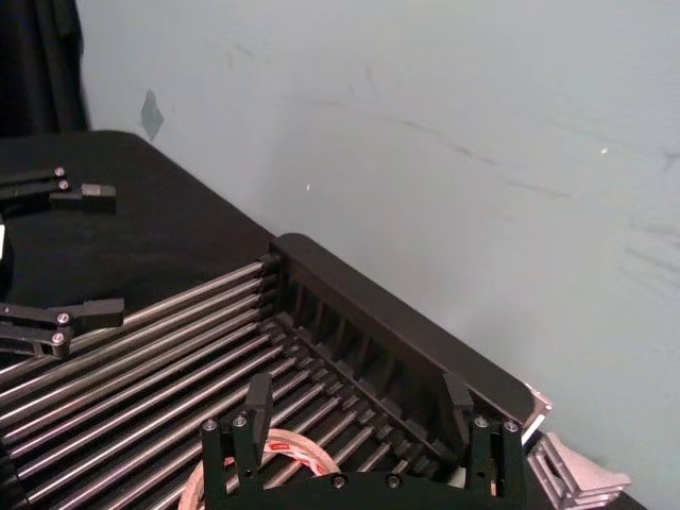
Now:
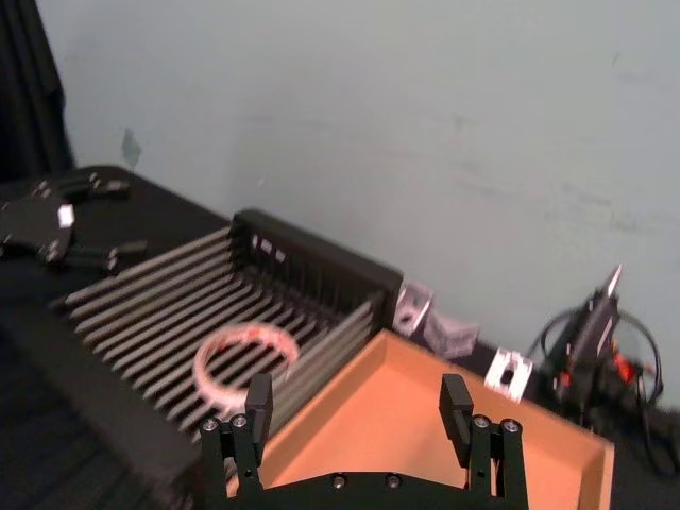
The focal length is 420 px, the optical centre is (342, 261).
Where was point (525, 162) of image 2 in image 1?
out of view
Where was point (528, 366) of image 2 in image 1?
out of view
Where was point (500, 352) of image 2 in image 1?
out of view
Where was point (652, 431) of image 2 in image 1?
out of view
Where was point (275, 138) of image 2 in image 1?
[340, 133]
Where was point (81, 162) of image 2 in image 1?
[95, 123]
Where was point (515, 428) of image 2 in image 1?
on the gripper
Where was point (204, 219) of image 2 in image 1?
[228, 222]
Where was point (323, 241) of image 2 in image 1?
[401, 309]
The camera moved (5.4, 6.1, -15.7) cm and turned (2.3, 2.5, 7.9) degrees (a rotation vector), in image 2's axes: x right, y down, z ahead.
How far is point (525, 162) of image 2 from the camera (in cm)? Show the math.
In image 1: out of view, so can't triangulate
Estimated depth: about 38.0 cm
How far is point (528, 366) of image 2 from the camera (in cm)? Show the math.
In image 1: out of view, so can't triangulate
Estimated depth: about 40.1 cm
